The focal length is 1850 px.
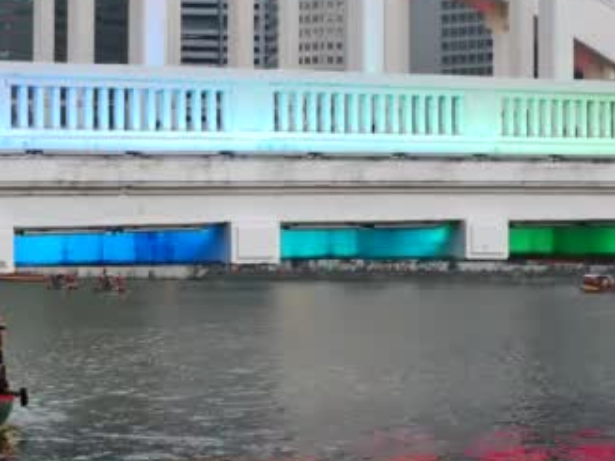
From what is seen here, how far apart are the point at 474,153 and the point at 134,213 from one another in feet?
16.4

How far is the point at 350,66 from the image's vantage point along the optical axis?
26406mm

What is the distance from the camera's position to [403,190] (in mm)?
22821

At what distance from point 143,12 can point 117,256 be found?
4.59m

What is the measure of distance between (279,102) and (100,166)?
2.75 m

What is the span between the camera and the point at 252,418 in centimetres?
6119

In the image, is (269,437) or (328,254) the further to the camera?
(269,437)

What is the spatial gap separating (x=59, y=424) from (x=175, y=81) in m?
40.6

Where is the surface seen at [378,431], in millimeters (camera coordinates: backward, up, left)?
(-57366, -6223, -2208)

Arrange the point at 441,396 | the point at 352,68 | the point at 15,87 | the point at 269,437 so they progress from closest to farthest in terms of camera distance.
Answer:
1. the point at 15,87
2. the point at 352,68
3. the point at 269,437
4. the point at 441,396

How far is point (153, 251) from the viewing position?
22.6m

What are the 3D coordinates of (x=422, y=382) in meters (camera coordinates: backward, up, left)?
(-74.88, -6.15, -4.63)

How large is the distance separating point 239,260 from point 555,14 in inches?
352

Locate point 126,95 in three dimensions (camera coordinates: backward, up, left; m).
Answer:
(-21.62, 1.59, 2.12)

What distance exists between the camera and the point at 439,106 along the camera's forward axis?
23.4 meters

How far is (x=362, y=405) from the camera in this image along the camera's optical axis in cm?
6599

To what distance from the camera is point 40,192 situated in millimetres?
20170

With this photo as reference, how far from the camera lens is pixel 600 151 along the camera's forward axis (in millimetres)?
24784

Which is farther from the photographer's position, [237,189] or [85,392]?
[85,392]

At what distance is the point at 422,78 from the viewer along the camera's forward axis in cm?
2315

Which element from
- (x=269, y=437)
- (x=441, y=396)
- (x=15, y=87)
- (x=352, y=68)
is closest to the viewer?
(x=15, y=87)

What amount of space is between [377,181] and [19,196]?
4633mm

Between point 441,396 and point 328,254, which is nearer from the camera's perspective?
point 328,254
